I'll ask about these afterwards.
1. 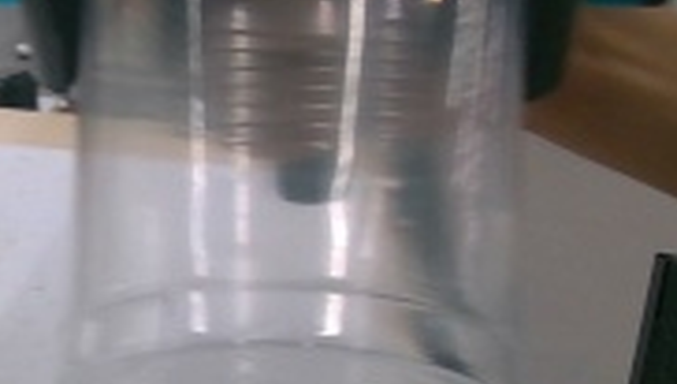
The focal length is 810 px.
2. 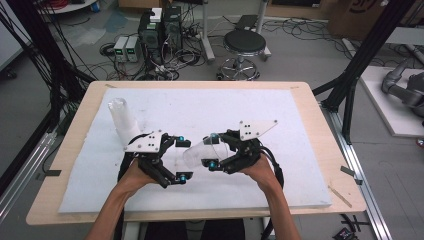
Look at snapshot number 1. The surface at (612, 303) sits 1826 mm from the camera.
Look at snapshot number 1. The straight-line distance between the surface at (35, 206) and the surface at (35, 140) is 129 mm.
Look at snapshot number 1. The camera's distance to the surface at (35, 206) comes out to 446 mm.
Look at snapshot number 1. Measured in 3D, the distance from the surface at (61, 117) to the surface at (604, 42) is 419 mm.
